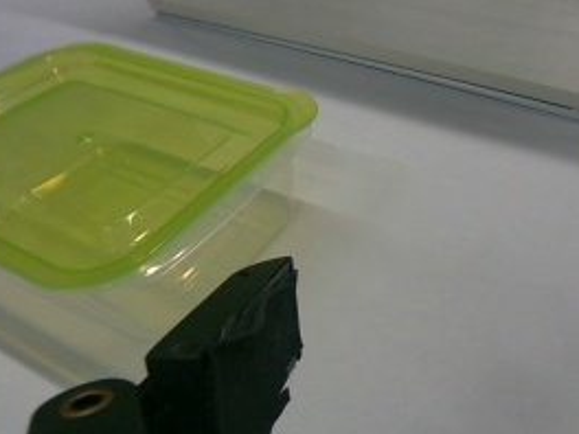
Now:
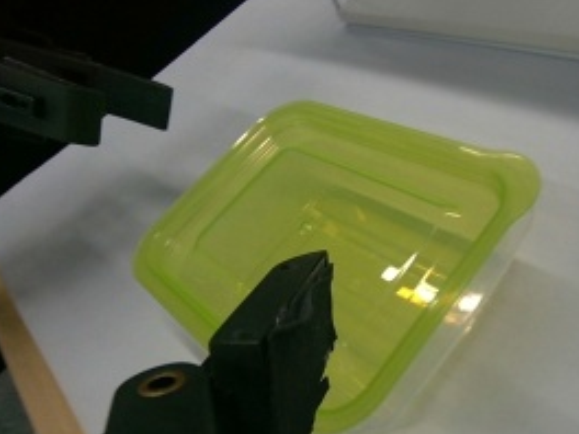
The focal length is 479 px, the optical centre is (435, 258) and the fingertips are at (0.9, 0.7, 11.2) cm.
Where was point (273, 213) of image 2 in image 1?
[46, 139]
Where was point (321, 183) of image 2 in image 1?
[102, 118]
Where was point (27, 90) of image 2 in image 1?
out of view
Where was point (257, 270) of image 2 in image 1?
[17, 189]
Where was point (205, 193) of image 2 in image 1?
out of view
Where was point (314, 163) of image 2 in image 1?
[100, 95]
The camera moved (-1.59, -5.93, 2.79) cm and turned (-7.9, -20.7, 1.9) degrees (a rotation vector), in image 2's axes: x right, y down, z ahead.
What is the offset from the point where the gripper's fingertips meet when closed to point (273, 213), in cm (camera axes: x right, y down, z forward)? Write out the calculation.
In image 1: (46, 139)
Lens distortion: small
Without the rotation = (46, 139) rotated by (7.9, 20.7, -1.9) degrees = (263, 104)
Parallax in y = 104 - 213 = -109 px
Pixels from centre = 104 - 258 = -154 px
Depth = (focal length · move down - pixels from centre · move ahead) / parallax = (479 · (-5.93) - (-154) · 2.79) / (-109) = (-2840.47 - (-429.66)) / (-109) = -2410.81 / (-109) = 22.1 cm
Right of the camera = (x - centre x) · depth / focal length = (273 - 435) · 22.1 / 479 = -7.5 cm
Down from the camera = (y - centre y) · depth / focal length = (213 - 258) · 22.1 / 479 = -2.1 cm
Offset = (right, down, depth) - fingertips = (-7.5, -2.1, 22.1) - (0.9, 0.7, 11.2) = (-8.4, -2.8, 10.9) cm
Between the fingers? no
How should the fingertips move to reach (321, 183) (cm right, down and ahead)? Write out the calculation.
In image 1: (102, 118)
Lens distortion: small
Without the rotation = (102, 118) rotated by (7.9, 20.7, -1.9) degrees = (301, 79)
Parallax in y = 79 - 183 = -104 px
Pixels from centre = 79 - 258 = -179 px
Depth = (focal length · move down - pixels from centre · move ahead) / parallax = (479 · (-5.93) - (-179) · 2.79) / (-104) = (-2840.47 - (-499.41)) / (-104) = -2341.06 / (-104) = 22.5 cm
Right of the camera = (x - centre x) · depth / focal length = (321 - 435) · 22.5 / 479 = -5.4 cm
Down from the camera = (y - centre y) · depth / focal length = (183 - 258) · 22.5 / 479 = -3.5 cm
Offset = (right, down, depth) - fingertips = (-5.4, -3.5, 22.5) - (0.9, 0.7, 11.2) = (-6.3, -4.2, 11.3) cm
Between the fingers? no
